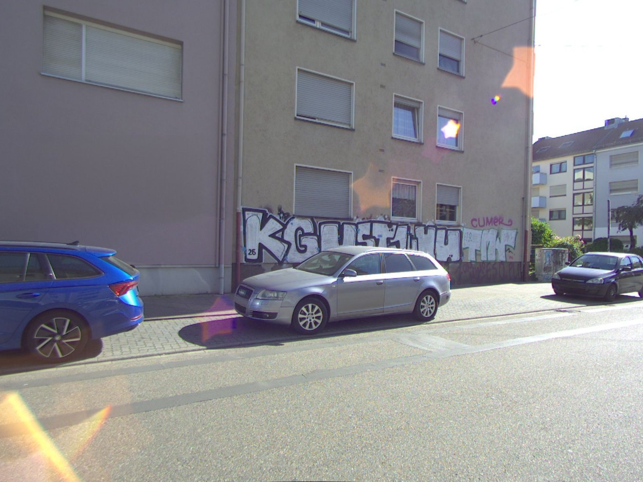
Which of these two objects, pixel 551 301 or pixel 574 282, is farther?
pixel 574 282

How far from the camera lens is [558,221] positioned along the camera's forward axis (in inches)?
1906

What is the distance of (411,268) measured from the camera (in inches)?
328

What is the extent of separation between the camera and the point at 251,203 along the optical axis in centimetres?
1097

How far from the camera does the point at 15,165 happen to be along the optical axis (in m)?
8.19

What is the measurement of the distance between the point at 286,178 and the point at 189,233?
3178 mm

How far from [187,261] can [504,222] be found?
13049 millimetres

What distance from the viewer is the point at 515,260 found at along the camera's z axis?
56.4 feet

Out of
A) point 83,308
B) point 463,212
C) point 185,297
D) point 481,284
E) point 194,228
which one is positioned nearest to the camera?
point 83,308

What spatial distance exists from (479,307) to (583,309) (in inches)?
108

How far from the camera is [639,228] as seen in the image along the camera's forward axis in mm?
34277

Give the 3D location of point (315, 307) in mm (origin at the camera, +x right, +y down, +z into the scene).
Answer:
(-111, 1111, 6814)

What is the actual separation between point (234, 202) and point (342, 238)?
3679mm

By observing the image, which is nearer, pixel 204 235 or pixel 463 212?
pixel 204 235

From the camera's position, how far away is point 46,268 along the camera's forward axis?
4.93m

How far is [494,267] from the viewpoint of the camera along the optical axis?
1656 centimetres

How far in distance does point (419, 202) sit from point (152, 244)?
9.06m

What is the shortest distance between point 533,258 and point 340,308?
13867mm

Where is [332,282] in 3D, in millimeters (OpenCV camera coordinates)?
(188, 722, 7095)

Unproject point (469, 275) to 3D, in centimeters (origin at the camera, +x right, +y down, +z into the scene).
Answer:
(581, 130, 1568)

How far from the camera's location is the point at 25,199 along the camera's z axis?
8.31 meters

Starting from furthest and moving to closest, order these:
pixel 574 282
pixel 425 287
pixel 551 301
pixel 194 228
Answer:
pixel 574 282 → pixel 551 301 → pixel 194 228 → pixel 425 287

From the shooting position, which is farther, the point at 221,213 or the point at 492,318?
the point at 221,213
